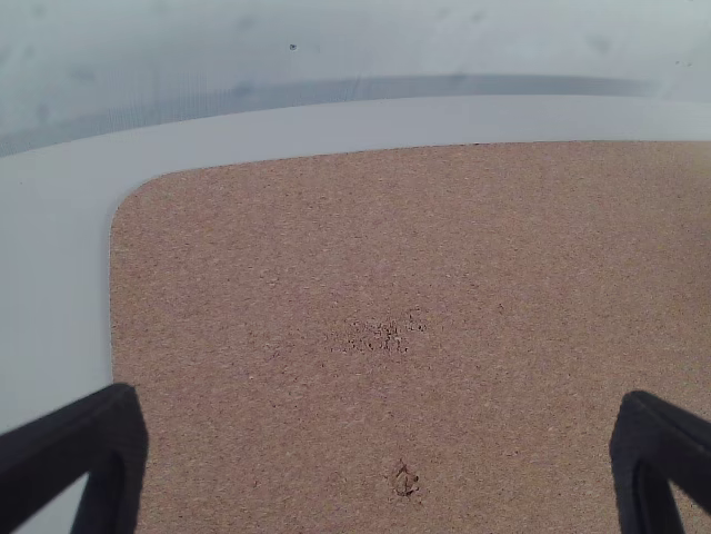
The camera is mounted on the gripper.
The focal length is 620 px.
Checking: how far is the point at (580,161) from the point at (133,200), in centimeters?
27.7

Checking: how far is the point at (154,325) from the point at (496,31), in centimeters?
57.4

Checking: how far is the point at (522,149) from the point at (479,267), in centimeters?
10.3

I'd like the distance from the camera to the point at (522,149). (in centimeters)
37.5

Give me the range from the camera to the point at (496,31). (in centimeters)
67.9

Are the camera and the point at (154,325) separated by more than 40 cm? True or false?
False.

